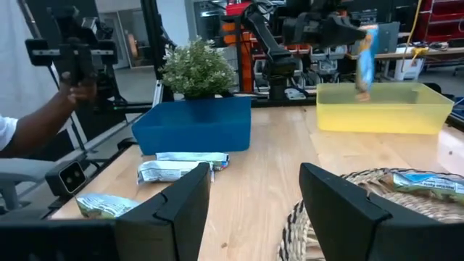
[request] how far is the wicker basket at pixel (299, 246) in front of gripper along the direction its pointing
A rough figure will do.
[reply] Roughly 4 inches.
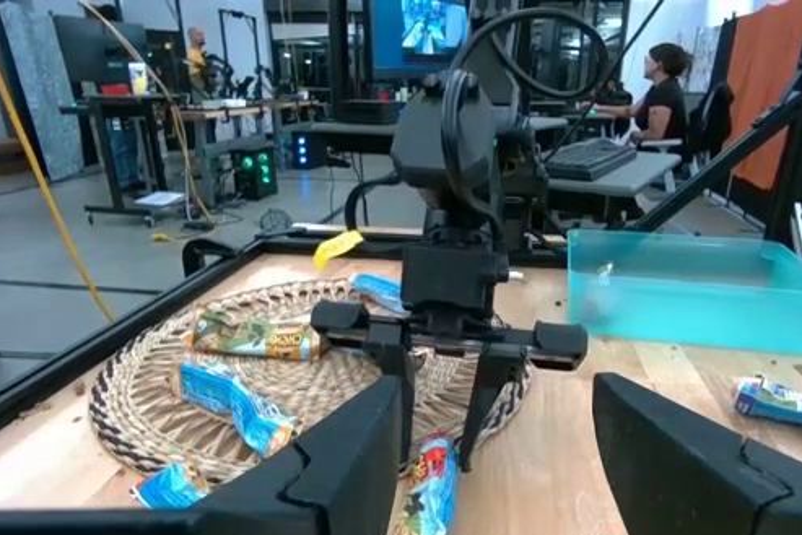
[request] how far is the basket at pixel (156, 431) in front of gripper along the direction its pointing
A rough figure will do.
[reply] Roughly 9 inches.
